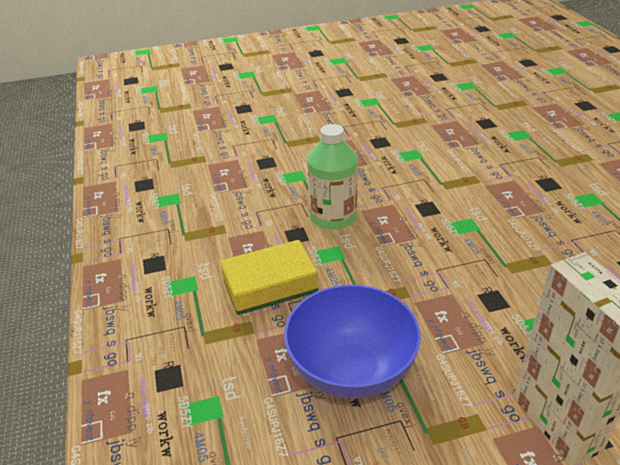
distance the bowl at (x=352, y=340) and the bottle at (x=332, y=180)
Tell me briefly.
Looks like 22.6 centimeters.
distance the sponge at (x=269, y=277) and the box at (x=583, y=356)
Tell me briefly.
Looks like 37.0 centimeters.
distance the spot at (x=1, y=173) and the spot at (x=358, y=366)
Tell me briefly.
Looks like 190.4 centimeters.
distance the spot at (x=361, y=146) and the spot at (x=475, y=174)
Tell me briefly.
Looks like 19.7 centimeters.
